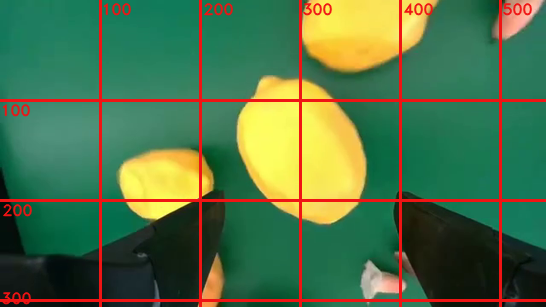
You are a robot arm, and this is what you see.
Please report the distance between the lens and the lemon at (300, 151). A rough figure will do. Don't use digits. Fourteen centimetres.
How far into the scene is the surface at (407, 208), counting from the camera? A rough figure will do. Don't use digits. Ten centimetres.
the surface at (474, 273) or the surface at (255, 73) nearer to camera The surface at (474, 273).
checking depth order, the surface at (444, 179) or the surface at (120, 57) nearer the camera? The surface at (444, 179).
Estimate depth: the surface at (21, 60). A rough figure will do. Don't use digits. Twenty-three centimetres.
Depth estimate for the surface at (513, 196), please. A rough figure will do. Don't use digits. Seventeen centimetres.
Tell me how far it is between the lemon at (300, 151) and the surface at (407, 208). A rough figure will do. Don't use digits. Six centimetres.
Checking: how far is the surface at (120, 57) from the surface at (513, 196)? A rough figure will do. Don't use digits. Twenty-nine centimetres.
